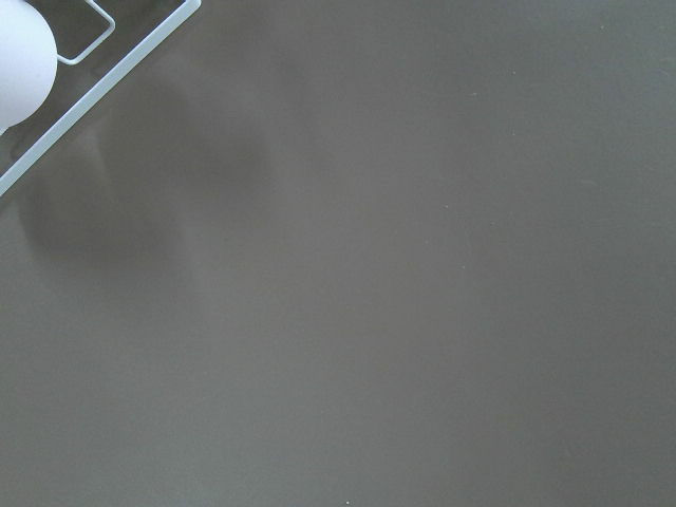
Question: What's the camera depth reading for the spot at [3, 138]?
Answer: 35 cm.

Question: How far is the spot at [526, 83] from where the picture was taken?
Answer: 34 cm.

Question: How far is the spot at [547, 282] from where the picture was taken?
Answer: 34 cm.

Question: How far from the camera would you say the spot at [8, 371] is?
Answer: 36 cm.

Question: Work out how far the spot at [486, 194] is from the camera's viewpoint.
Answer: 34 cm.

